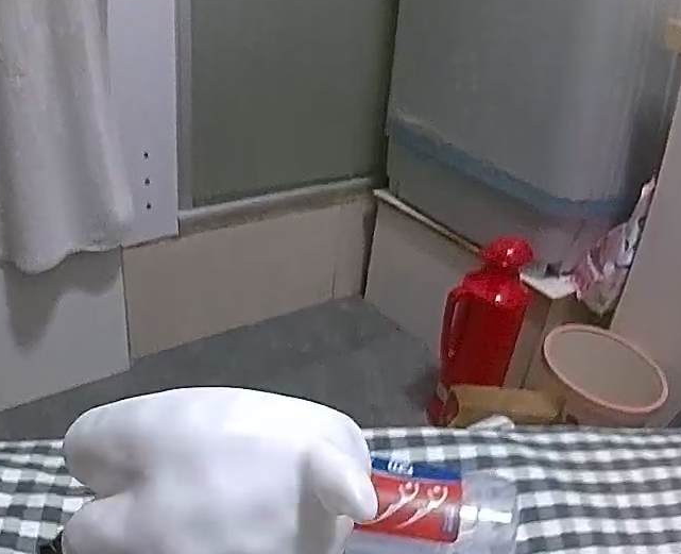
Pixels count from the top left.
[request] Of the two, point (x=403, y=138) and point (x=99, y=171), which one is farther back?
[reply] Point (x=403, y=138).
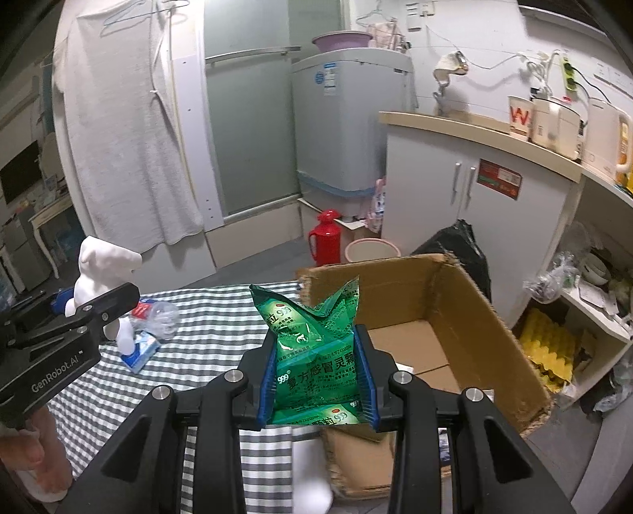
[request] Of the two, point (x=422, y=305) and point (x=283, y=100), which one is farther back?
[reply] Point (x=283, y=100).
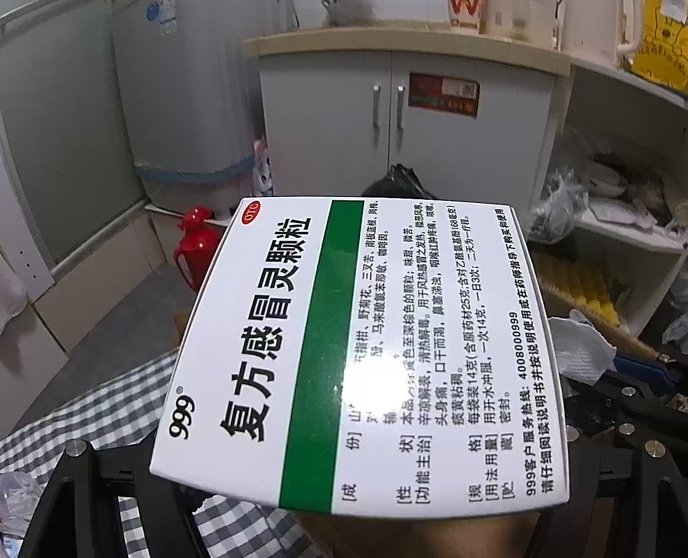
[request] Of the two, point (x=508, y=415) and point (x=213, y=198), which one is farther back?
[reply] Point (x=213, y=198).
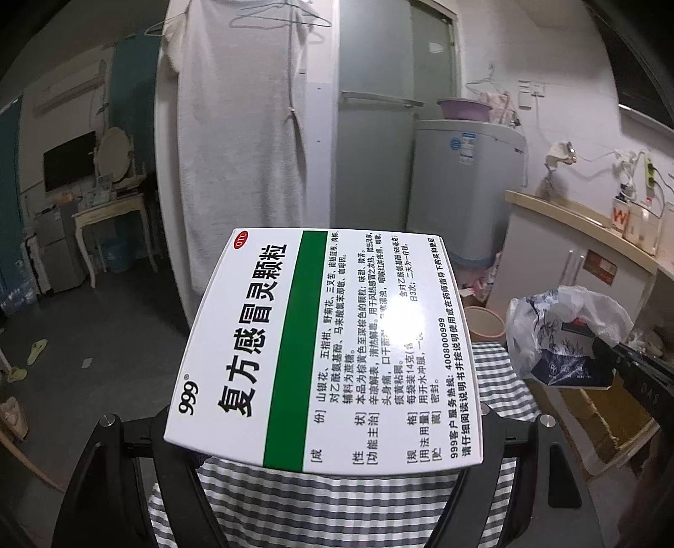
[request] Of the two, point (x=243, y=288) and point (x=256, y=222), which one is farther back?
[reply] Point (x=256, y=222).
